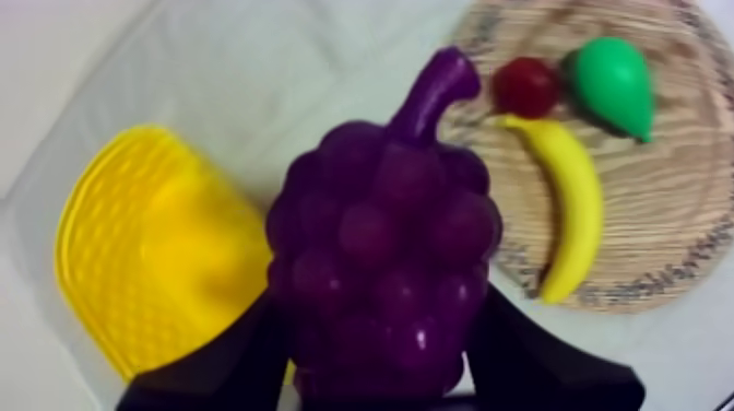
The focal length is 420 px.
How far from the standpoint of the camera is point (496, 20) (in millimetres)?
326

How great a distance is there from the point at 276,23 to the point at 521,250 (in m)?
0.303

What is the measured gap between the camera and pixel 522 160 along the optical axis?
0.335m

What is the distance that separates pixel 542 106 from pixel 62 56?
0.554m

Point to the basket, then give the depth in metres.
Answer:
[148,257], 0.402 metres

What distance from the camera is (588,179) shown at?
0.293m

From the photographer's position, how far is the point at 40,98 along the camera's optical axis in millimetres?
424

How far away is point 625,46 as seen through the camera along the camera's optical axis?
0.857 feet

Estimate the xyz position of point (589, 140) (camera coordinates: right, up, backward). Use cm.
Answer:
(19.1, 5.9, -32.4)

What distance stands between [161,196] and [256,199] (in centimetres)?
10.8

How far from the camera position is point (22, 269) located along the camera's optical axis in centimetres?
45.9

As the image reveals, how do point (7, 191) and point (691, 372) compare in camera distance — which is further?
point (7, 191)

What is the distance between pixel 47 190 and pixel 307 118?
14.81 inches

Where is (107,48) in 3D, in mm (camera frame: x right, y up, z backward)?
(-308, 190, -406)

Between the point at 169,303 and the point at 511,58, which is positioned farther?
the point at 169,303

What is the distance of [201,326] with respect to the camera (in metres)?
0.397

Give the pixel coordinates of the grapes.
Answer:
(382, 257)

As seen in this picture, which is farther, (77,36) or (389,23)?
(77,36)

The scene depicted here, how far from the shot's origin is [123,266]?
375mm
